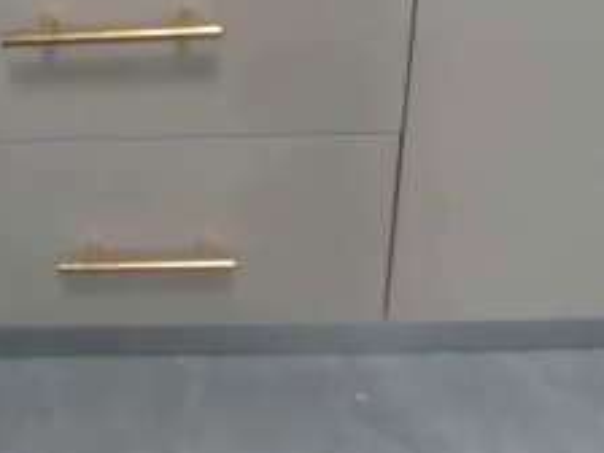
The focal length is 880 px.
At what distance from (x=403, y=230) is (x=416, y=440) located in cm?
18.7

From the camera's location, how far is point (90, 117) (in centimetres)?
67.8

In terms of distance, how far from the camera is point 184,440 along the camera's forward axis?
809 mm

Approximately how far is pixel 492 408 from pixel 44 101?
0.478 meters

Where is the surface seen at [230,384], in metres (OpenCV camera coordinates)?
(-0.069, 0.148, 0.846)

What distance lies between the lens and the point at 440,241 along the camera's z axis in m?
0.799

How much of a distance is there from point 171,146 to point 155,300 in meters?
0.188

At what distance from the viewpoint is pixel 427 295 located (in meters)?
0.860

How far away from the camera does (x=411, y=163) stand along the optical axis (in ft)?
2.387

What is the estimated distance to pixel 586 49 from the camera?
653 mm

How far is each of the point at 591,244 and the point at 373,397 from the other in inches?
9.49

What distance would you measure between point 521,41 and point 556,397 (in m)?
0.353

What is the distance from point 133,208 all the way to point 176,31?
0.660 ft

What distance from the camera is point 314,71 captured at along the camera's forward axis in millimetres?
656

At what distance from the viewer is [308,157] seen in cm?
71.8

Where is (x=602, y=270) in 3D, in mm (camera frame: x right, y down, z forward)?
(276, 40, 846)

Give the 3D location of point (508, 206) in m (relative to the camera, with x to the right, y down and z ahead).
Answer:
(0.174, -0.018, 0.771)

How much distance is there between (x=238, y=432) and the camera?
81.5 cm
